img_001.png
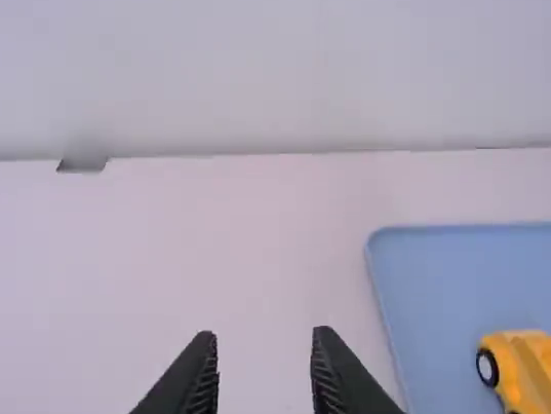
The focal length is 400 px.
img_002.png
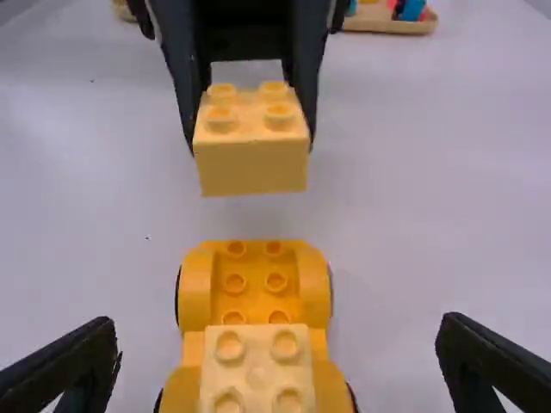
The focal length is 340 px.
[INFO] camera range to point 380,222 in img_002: 19.3 centimetres
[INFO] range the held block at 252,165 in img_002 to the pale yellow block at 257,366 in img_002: 5.9 centimetres
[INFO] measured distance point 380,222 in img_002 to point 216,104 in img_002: 12.4 centimetres
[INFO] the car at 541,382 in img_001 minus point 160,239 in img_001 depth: -16.6 centimetres
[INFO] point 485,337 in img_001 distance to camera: 32.9 centimetres
